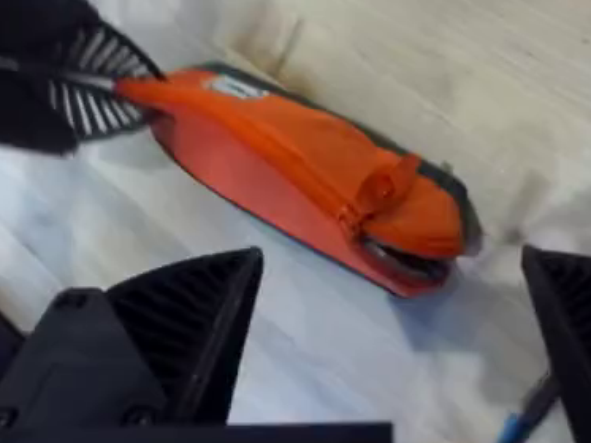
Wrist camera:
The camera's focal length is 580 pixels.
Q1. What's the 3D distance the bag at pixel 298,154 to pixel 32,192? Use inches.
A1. 12.0 in.

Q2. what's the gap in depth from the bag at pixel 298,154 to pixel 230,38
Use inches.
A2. 5.2 in.

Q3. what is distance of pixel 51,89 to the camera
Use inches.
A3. 13.0 in.

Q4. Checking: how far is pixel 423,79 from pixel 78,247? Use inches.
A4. 11.8 in.

